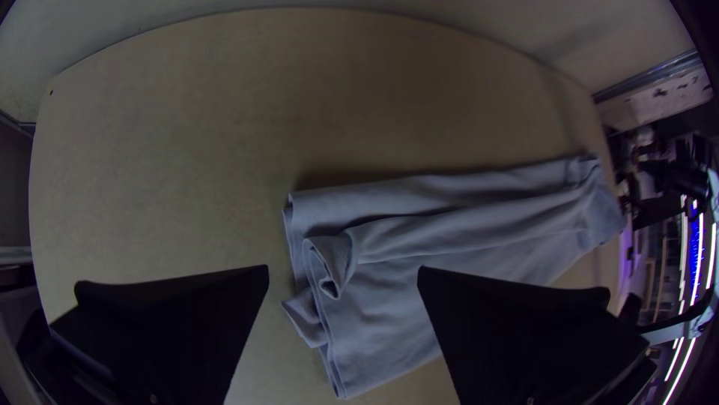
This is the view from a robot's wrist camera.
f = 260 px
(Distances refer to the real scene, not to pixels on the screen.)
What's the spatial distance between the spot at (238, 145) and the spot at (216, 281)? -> 0.156 meters
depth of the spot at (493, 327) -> 0.056 meters
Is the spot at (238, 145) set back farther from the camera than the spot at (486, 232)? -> no
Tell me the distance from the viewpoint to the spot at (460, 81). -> 0.274 meters
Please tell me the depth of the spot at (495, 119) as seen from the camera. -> 0.282 meters
